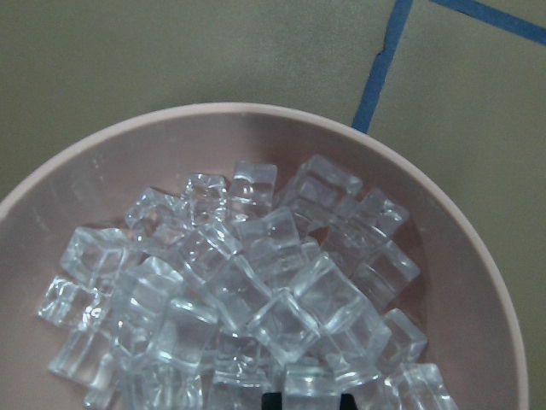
Please work out how wide the ice at pixel x=252, y=183 is. In mm, please. 21
How far back from the lens is the bowl (mm)? 159
